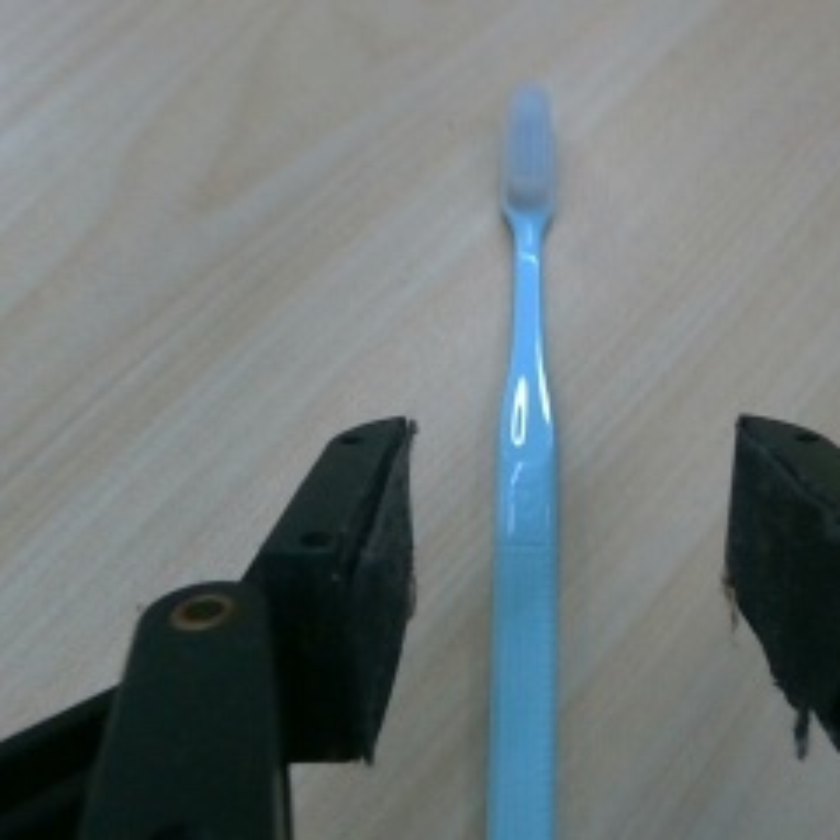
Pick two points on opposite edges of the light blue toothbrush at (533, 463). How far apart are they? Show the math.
Actual size ≈ 1.1 cm
Opposite edges: (498, 463), (554, 463)
Apparent size = 554 - 498 = 56 px
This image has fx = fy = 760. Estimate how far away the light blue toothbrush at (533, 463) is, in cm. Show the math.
Distance from the camera = focal length * actual size / apparent size = 760 * 1.1 / 56 = 14.9 cm
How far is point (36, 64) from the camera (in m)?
0.18
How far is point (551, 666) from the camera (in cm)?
14.6
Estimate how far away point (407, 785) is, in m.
0.14
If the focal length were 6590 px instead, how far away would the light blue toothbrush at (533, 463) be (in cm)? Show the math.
Distance from the camera = focal length * actual size / apparent size = 6590 * 1.1 / 56 = 129.4 cm
